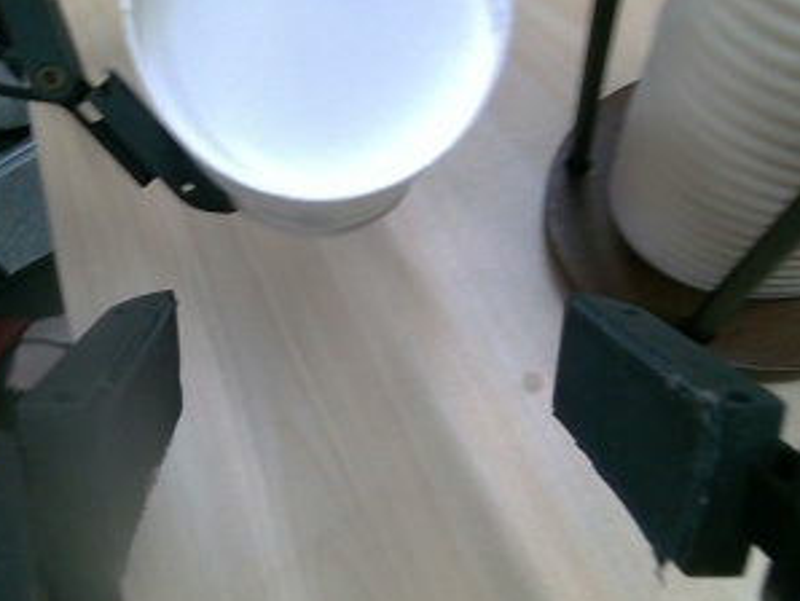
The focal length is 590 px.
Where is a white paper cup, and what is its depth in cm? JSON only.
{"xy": [318, 71], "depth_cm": 8.4}
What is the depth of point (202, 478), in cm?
20.0
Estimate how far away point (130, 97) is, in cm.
12.5
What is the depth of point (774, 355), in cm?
15.5
